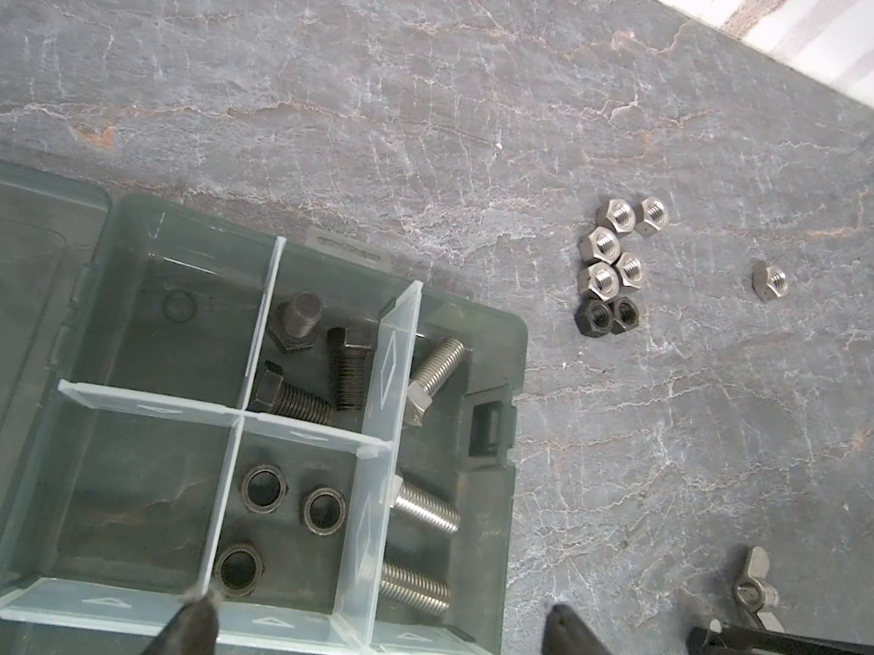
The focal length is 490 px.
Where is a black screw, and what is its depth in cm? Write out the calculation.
Location: (350, 343)
Edges: (350, 327), (350, 410)
Apparent size = 410 − 327 = 83 px
Real size ≈ 3.9 cm
Distance from the camera = focal length × real size / apparent size = 490 × 3.9 / 83 = 23.0 cm
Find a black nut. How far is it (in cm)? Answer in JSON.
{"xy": [593, 316], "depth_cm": 32.6}
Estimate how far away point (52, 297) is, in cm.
22.7
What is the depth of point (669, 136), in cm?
39.9
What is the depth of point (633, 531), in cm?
30.4
